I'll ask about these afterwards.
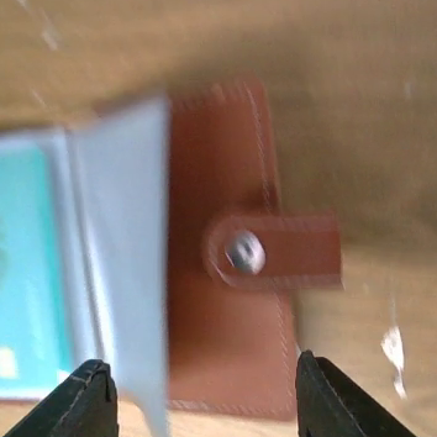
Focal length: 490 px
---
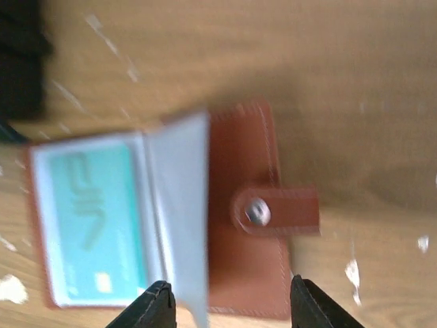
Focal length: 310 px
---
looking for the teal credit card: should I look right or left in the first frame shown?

left

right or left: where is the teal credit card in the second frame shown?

left

